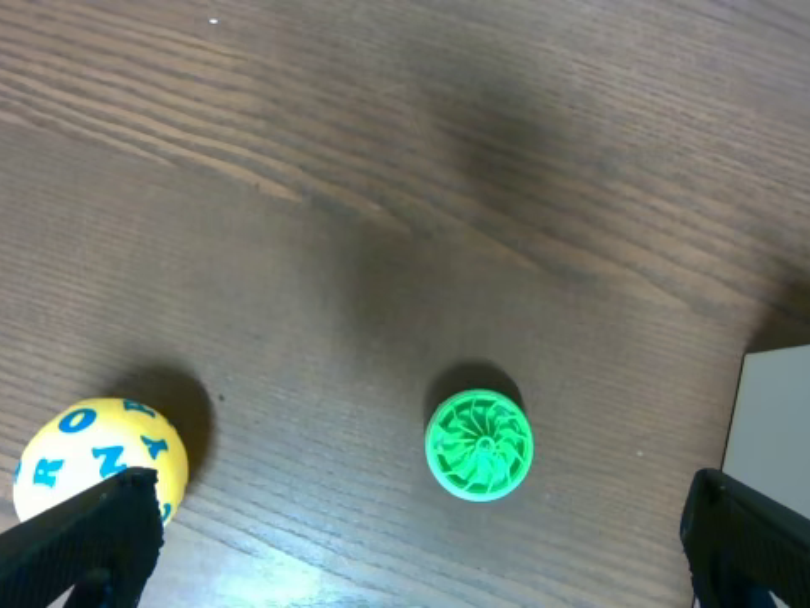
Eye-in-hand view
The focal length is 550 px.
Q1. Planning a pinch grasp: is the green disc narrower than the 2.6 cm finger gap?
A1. no

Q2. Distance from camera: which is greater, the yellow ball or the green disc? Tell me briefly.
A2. The green disc.

